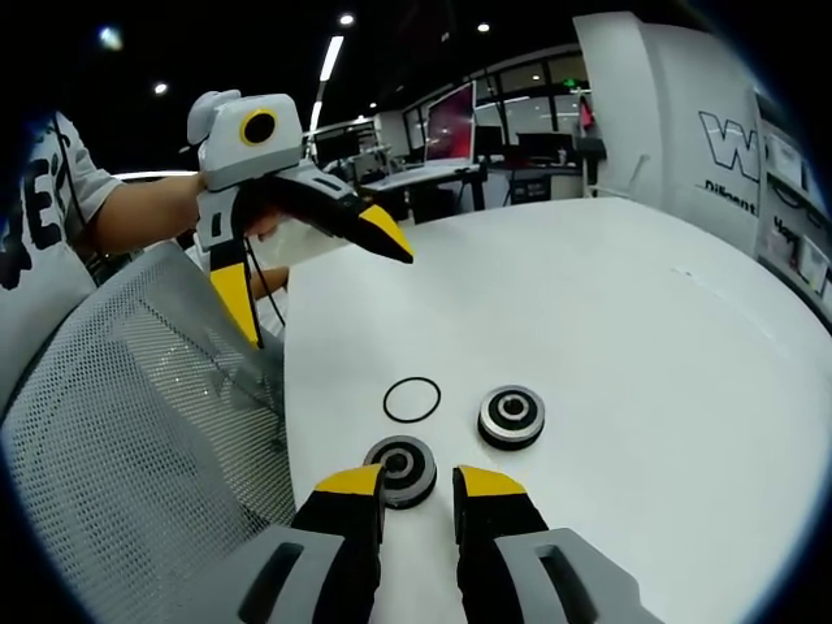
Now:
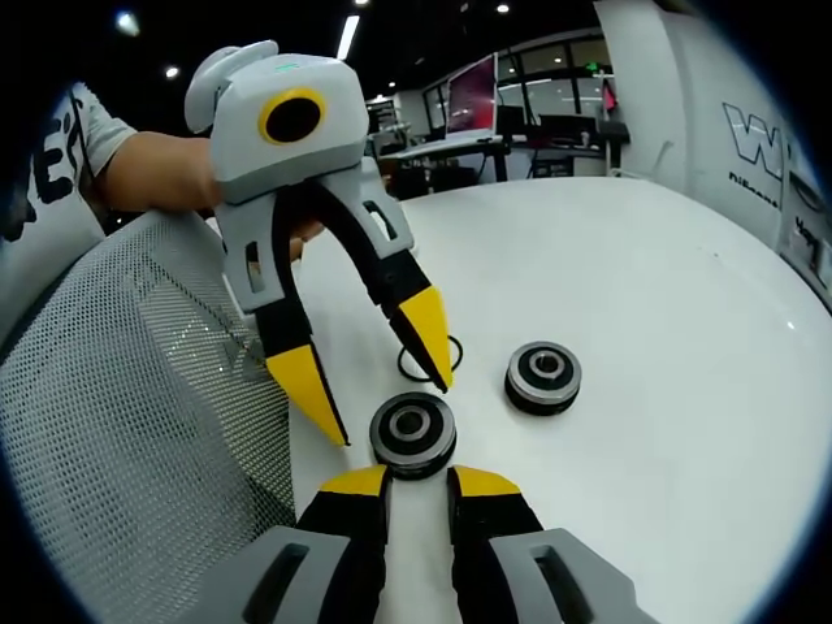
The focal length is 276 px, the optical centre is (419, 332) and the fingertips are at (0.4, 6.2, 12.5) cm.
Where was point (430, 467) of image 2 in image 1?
[416, 499]
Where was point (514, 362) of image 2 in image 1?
[484, 406]
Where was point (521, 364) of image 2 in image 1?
[491, 408]
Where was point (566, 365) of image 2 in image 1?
[530, 407]
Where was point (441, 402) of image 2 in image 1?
[422, 443]
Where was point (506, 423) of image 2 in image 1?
[479, 457]
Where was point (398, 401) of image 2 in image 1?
[386, 443]
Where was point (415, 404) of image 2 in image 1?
[400, 447]
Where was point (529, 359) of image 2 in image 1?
[498, 403]
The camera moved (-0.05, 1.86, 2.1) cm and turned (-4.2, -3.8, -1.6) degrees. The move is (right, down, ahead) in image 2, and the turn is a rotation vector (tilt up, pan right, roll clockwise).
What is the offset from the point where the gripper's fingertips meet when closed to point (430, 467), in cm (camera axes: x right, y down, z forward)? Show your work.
Same point in image 1: (416, 499)
Lens distortion: too large to triangulate
Depth by eye ≈ 11.3 cm
Right of the camera ≈ 0.5 cm
Down from the camera ≈ 6.1 cm
Offset = (right, down, depth) - fingertips = (0.5, 6.1, 11.3) - (0.4, 6.2, 12.5) = (0.1, -0.1, -1.2) cm
Is that point where the fingertips would close? yes
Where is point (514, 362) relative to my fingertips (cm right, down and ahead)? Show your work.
Same point in image 1: (484, 406)
Lens distortion: too large to triangulate
Depth by eye ≈ 14.2 cm
Right of the camera ≈ 5.1 cm
Down from the camera ≈ 1.6 cm
Offset = (right, down, depth) - fingertips = (5.1, 1.6, 14.2) - (0.4, 6.2, 12.5) = (4.7, -4.6, 1.7) cm
Is that point where the fingertips would close? no
